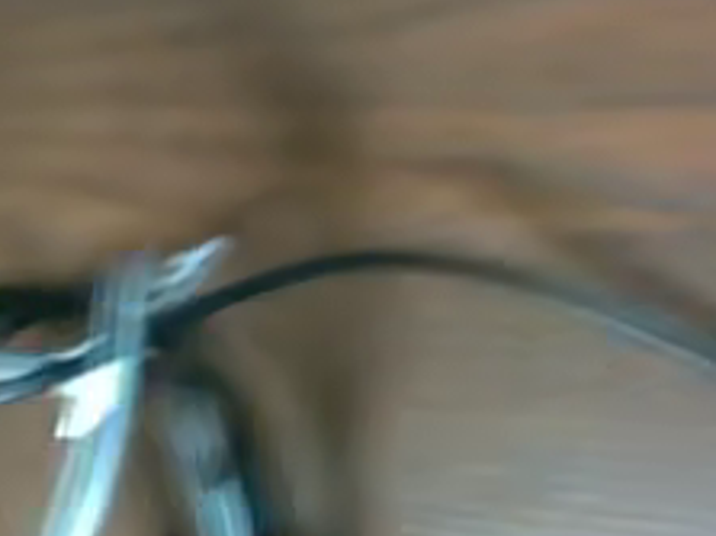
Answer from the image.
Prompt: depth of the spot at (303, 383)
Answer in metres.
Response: 0.267

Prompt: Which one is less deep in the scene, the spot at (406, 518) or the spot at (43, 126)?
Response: spot at (406, 518)

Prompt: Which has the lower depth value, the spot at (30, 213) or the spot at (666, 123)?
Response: spot at (666, 123)

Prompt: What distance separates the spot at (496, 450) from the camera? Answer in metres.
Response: 0.242

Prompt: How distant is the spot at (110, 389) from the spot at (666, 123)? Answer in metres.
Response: 0.157

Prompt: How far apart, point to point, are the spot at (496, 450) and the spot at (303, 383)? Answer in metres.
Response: 0.051

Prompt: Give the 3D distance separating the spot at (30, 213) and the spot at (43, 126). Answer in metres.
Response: 0.028

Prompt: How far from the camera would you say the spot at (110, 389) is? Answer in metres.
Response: 0.296

